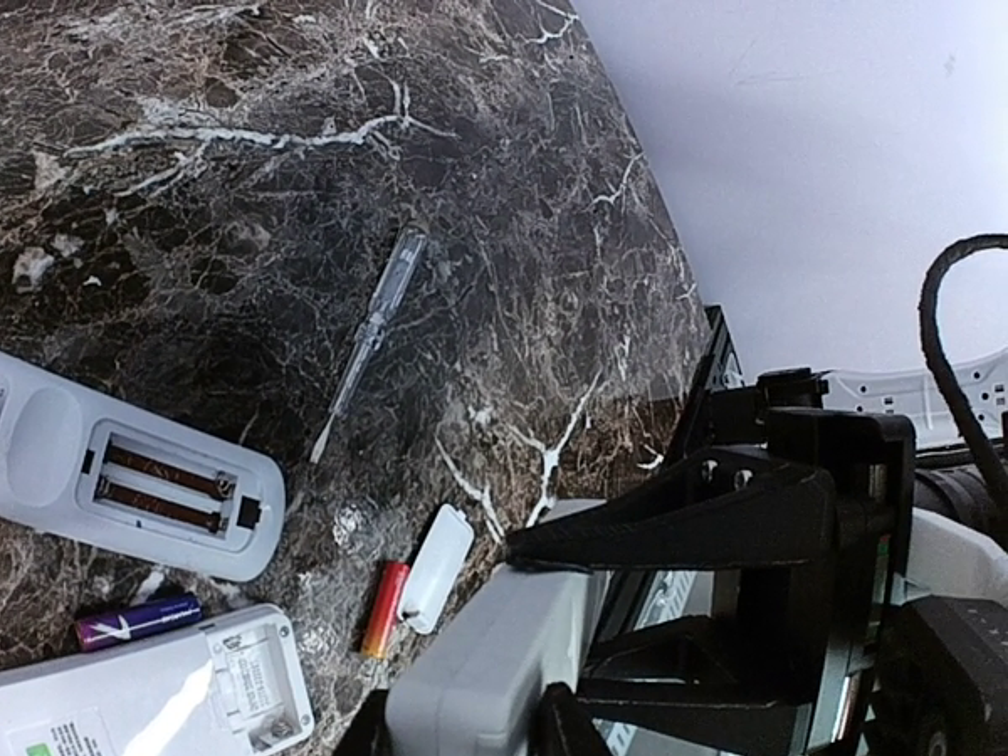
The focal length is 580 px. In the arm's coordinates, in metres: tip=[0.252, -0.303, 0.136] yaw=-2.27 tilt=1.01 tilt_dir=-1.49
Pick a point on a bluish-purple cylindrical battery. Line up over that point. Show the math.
Bluish-purple cylindrical battery: pixel (103, 630)
Spot straight below the gripper: (470, 711)
Error right in the picture ~ -0.036 m
Error up in the picture ~ -0.001 m
Picture right, in the arm's axes = (cos(yaw), sin(yaw)) = (cos(-2.27), sin(-2.27)) = (-0.644, -0.765)
Picture up, in the arm's axes = (-sin(yaw), cos(yaw)) = (0.765, -0.644)
Move = error right * picture right + error up * picture up = -0.036 * (-0.644, -0.765) + (-0.001) * (0.765, -0.644) = (0.022, 0.028) m
Goal = tip + move = (0.252, -0.303) + (0.022, 0.028) = (0.274, -0.275) m
Distance to move = sqrt(0.022**2 + 0.028**2) = 0.036 m
Lined up before moving (within 0.02 m)? 0.036 >= 0.02, so no
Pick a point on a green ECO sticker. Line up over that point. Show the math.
Green ECO sticker: pixel (39, 755)
Spot straight below the gripper: (470, 711)
Error right in the picture ~ -0.061 m
Error up in the picture ~ -0.037 m
Picture right, in the arm's axes = (cos(yaw), sin(yaw)) = (cos(-2.27), sin(-2.27)) = (-0.644, -0.765)
Picture up, in the arm's axes = (-sin(yaw), cos(yaw)) = (0.765, -0.644)
Move = error right * picture right + error up * picture up = -0.061 * (-0.644, -0.765) + (-0.037) * (0.765, -0.644) = (0.011, 0.070) m
Goal = tip + move = (0.252, -0.303) + (0.011, 0.070) = (0.263, -0.233) m
Distance to move = sqrt(0.011**2 + 0.070**2) = 0.071 m
Lined up before moving (within 0.02 m)? 0.071 >= 0.02, so no
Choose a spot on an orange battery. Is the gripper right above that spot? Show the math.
Orange battery: pixel (382, 620)
Spot straight below the gripper: (470, 711)
Error right in the picture ~ 0.079 m (measured parallel to the ground, though from here the point appears left of the landing spot)
Error up in the picture ~ -0.004 m
Picture right, in the arm's axes = (cos(yaw), sin(yaw)) = (cos(-2.27), sin(-2.27)) = (-0.644, -0.765)
Picture up, in the arm's axes = (-sin(yaw), cos(yaw)) = (0.765, -0.644)
Move = error right * picture right + error up * picture up = 0.079 * (-0.644, -0.765) + (-0.004) * (0.765, -0.644) = (-0.054, -0.058) m
Goal = tip + move = (0.252, -0.303) + (-0.054, -0.058) = (0.198, -0.361) m
Distance to move = sqrt((-0.054)**2 + (-0.058)**2) = 0.079 m
Lined up (within 0.02 m)? 0.079 >= 0.02, so no
